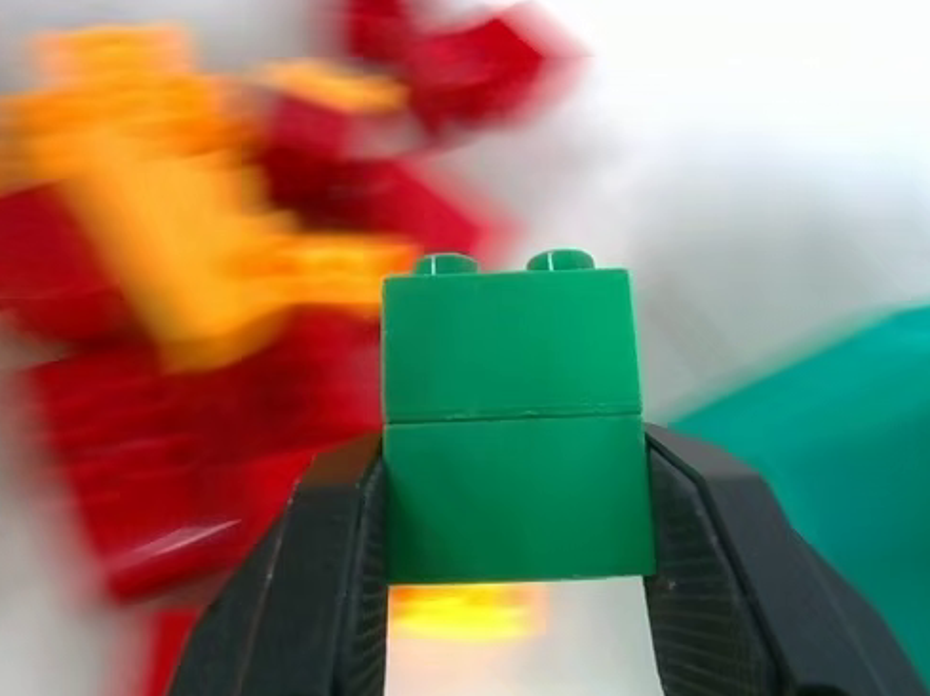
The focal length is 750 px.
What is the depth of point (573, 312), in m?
0.09
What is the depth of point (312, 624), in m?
0.06
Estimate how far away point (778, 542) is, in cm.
6.7
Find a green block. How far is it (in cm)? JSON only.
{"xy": [542, 497], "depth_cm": 8.7}
